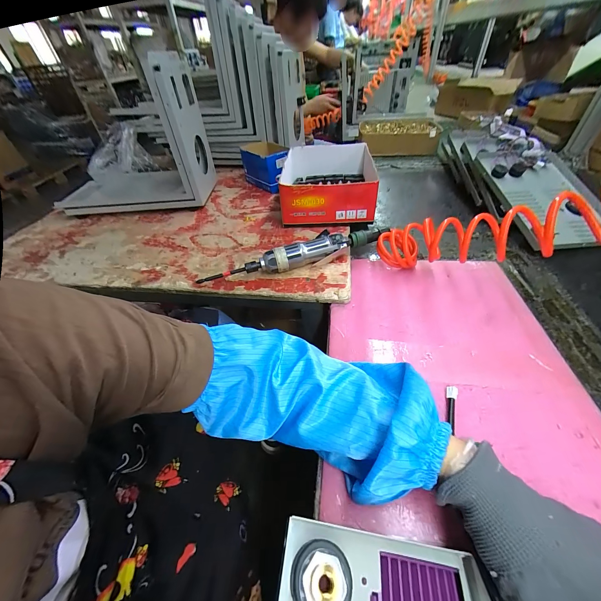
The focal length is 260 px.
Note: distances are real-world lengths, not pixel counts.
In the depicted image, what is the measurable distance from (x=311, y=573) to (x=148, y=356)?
0.18 m

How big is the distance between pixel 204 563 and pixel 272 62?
124.8cm

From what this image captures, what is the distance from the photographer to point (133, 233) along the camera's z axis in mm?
642

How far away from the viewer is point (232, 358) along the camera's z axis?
245 mm

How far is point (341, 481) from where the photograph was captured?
248mm

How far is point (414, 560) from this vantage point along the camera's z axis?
18.9 cm

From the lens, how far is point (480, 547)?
0.18 meters

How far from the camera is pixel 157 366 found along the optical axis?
205mm

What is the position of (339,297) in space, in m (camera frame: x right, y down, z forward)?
(0.062, -0.005, 0.413)

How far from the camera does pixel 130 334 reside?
0.20m

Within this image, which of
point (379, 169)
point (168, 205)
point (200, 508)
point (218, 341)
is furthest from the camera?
point (379, 169)

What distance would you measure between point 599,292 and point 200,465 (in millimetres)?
674

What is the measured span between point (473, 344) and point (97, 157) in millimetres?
1196

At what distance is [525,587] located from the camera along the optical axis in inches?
6.10

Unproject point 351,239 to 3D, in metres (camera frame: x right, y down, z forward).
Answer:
(0.092, -0.108, 0.468)

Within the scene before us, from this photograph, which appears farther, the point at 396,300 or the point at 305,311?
the point at 305,311

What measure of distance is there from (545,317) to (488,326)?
0.298ft

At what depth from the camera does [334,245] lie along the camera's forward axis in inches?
17.82

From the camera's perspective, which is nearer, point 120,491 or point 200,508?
point 120,491

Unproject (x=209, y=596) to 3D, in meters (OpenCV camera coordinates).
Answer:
(-0.134, 0.437, 0.385)

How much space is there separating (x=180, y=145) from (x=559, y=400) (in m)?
0.79

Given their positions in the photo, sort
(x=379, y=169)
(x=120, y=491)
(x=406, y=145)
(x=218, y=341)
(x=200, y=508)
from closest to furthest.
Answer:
(x=218, y=341) → (x=120, y=491) → (x=200, y=508) → (x=379, y=169) → (x=406, y=145)

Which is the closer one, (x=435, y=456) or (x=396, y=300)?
(x=435, y=456)
